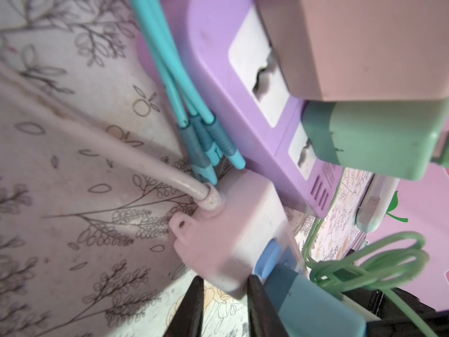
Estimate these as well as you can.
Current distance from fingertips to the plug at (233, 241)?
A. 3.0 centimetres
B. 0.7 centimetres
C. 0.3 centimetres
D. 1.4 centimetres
A
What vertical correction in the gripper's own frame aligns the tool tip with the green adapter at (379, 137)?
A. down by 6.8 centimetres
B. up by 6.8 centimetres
B
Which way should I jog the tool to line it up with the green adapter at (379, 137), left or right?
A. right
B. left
A
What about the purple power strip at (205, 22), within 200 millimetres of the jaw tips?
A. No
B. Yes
B
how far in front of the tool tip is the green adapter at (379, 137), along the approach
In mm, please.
7 millimetres
